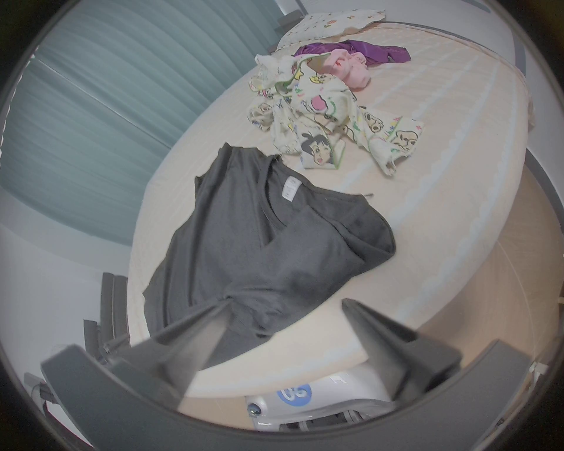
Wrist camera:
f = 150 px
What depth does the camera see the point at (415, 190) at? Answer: ~136 millimeters
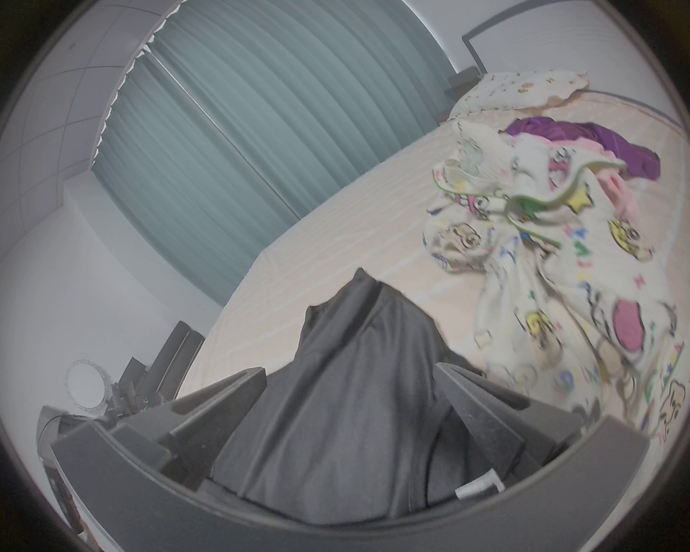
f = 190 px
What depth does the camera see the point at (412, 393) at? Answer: ~133 millimeters
